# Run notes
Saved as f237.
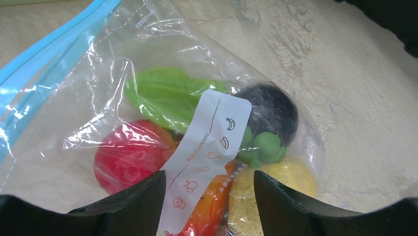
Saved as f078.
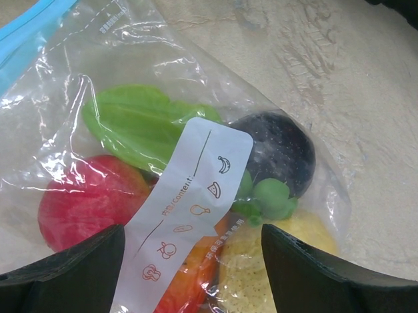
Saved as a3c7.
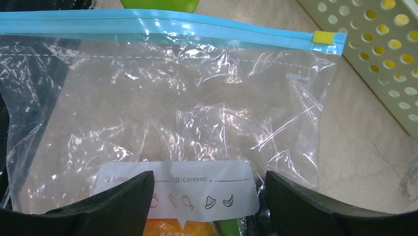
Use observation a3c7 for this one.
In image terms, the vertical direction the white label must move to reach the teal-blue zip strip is up.
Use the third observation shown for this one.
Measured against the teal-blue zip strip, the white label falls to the right in the image.
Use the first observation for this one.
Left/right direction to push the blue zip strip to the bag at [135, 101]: right.
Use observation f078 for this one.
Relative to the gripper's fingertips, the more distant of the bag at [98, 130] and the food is the bag.
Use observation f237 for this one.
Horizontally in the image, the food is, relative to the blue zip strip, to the right.
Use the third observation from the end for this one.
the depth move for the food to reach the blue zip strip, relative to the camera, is closer
